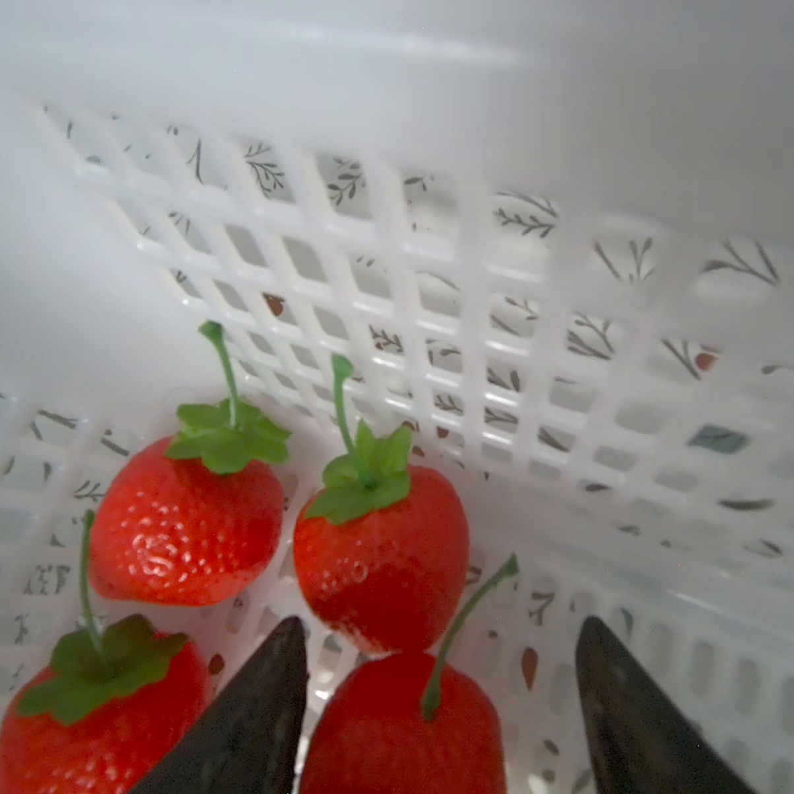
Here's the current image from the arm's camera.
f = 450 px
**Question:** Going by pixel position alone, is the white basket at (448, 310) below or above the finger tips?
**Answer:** Above.

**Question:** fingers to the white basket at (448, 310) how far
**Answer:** 6.6 centimetres.

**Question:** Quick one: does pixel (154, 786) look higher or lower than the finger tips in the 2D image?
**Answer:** Lower.

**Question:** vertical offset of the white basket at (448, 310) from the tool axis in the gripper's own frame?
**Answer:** Up by 6.5 centimetres.

